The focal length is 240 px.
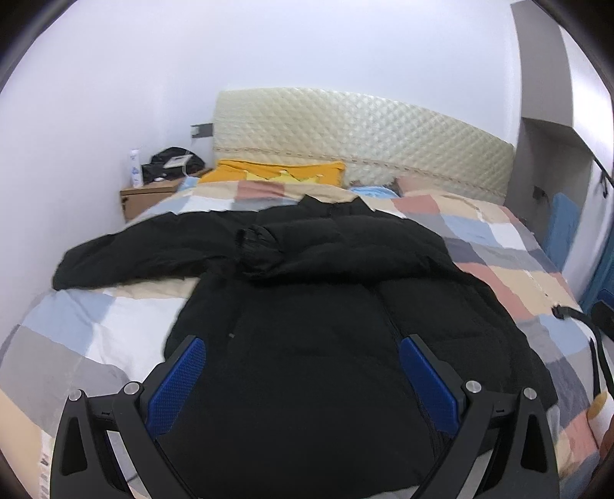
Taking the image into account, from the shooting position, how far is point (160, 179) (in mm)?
1030

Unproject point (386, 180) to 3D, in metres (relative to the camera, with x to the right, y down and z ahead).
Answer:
(0.423, -0.450, 1.106)

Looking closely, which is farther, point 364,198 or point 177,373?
point 364,198

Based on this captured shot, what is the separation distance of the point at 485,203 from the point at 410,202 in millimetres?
450

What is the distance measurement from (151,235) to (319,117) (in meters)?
0.957

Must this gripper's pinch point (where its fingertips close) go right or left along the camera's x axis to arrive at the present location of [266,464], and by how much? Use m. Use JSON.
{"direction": "left", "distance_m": 0.031}

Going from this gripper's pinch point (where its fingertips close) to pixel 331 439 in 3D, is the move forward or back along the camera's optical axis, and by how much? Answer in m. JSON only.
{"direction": "forward", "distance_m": 0.036}

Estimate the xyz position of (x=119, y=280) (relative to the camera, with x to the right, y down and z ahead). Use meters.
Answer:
(-0.377, 0.025, 0.374)

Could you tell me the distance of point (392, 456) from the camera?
15.1cm

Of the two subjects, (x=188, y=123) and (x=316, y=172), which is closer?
(x=316, y=172)

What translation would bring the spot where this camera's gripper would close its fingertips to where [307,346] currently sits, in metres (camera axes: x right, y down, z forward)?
(0.004, 0.057, 0.136)

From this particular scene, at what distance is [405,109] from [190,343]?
1289mm

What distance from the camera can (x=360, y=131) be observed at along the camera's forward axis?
1.003m

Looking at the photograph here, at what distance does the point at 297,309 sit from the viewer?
0.324 m

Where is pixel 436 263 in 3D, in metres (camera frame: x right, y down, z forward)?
(0.256, -0.009, 0.405)

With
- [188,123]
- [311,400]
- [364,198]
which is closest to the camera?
[311,400]

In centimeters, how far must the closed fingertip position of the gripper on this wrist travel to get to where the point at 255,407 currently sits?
11.9

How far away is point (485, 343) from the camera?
0.260 m

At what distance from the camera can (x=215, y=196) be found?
0.808 m

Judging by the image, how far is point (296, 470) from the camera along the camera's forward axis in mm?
141

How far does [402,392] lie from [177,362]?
22.4 centimetres

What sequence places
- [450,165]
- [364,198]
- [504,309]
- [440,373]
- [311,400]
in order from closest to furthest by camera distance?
[440,373]
[311,400]
[504,309]
[364,198]
[450,165]

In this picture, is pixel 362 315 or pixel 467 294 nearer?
pixel 362 315

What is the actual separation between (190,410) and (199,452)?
1.71 inches

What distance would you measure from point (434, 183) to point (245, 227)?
1046mm

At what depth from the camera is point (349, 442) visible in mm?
164

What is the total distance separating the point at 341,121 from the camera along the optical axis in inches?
38.86
